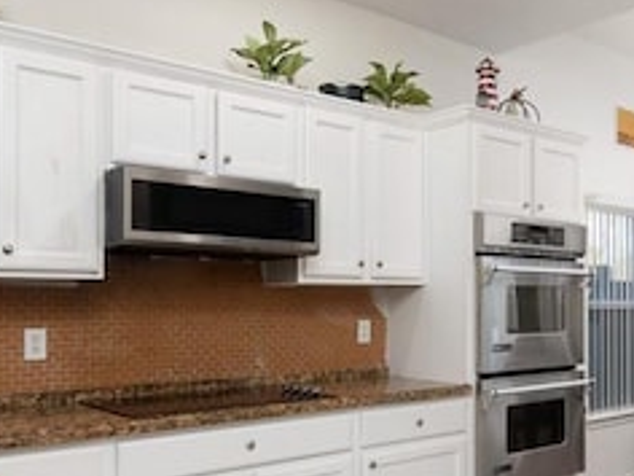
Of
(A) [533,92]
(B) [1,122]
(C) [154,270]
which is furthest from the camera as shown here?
(A) [533,92]

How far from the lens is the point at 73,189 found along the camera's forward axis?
114 inches

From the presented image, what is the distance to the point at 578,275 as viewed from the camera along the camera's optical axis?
3783 millimetres

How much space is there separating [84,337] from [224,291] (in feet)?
2.00

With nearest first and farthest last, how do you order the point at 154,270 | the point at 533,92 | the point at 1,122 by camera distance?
the point at 1,122
the point at 154,270
the point at 533,92

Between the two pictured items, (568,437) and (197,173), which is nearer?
(197,173)

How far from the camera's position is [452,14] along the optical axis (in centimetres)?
401

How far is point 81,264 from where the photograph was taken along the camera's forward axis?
287cm

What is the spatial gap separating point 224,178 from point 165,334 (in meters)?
0.76

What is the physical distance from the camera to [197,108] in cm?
312

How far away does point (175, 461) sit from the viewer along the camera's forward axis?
8.58ft

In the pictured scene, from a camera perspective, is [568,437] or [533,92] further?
[533,92]

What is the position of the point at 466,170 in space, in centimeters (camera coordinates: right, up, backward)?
(73, 32, -352)

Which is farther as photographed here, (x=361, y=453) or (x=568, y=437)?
(x=568, y=437)

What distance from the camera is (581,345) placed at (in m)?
3.76

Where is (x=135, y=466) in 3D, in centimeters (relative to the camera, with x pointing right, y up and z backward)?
(-56, -75, -255)

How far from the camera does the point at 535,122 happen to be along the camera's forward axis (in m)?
3.81

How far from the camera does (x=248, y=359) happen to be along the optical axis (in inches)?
139

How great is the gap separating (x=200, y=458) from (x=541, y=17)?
2.84 metres

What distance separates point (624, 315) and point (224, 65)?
335 cm

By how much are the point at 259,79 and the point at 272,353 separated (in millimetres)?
1242

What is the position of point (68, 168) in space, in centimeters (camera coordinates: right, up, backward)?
(-83, 23, -288)

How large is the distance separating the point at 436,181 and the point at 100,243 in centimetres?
159
